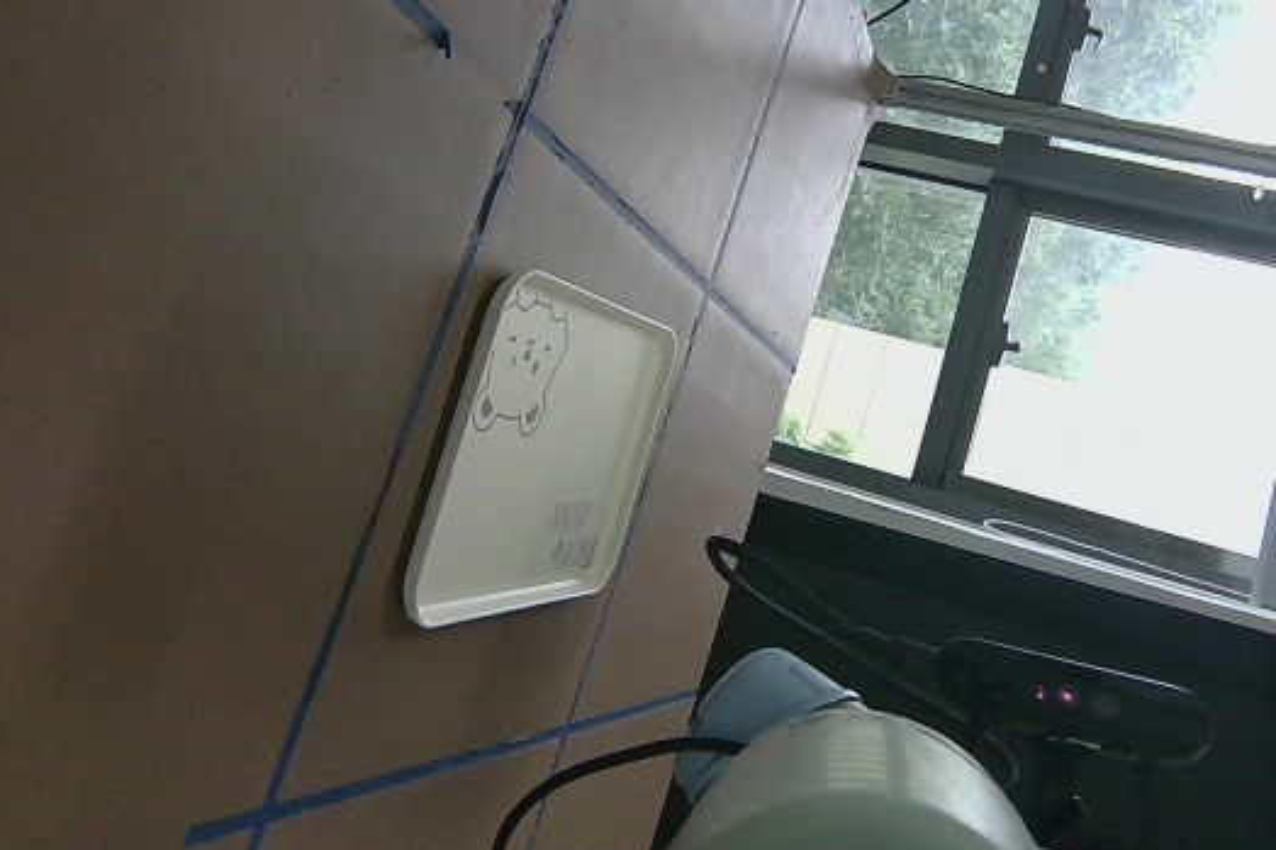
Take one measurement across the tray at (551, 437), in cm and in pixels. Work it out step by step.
Physical span ~ 22.2 cm
Opposite edges: (496, 612), (594, 296)
Apparent span = sqrt((594 - 496)**2 + (612 - 296)**2) = 331 px
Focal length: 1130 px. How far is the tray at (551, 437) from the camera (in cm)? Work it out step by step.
Distance from the camera = focal length * physical span / apparent span = 1130 * 22.2 / 331 = 75.8 cm
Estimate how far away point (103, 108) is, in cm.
39.0
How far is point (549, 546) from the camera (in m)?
0.825
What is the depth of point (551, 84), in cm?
67.6
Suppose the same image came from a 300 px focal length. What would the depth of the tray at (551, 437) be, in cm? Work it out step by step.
Distance from the camera = focal length * physical span / apparent span = 300 * 22.2 / 331 = 20.1 cm
